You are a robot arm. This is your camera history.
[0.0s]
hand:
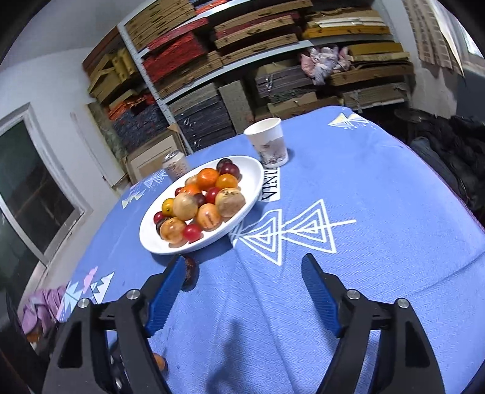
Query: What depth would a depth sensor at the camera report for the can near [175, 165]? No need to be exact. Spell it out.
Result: forty-three centimetres
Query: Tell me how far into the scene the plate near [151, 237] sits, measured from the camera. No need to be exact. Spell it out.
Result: thirty-one centimetres
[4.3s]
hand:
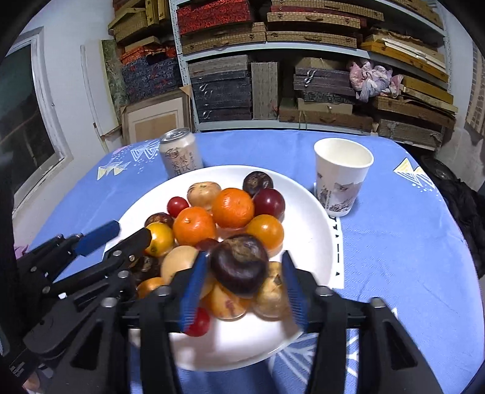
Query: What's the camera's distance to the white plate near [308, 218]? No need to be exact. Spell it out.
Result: twenty centimetres
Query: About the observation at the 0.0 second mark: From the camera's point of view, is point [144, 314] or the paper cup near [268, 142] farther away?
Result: the paper cup near [268, 142]
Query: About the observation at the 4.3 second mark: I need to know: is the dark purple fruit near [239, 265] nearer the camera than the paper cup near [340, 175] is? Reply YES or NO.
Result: YES
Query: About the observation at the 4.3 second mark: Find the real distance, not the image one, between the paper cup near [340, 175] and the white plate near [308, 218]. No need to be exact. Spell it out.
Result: six centimetres
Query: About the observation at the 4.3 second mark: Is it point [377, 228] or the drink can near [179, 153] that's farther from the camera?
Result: the drink can near [179, 153]
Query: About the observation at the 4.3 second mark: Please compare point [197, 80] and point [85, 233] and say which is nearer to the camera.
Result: point [85, 233]
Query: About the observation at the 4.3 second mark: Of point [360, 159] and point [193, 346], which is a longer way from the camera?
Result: point [360, 159]
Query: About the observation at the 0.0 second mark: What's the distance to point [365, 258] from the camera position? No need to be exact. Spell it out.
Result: fifteen centimetres
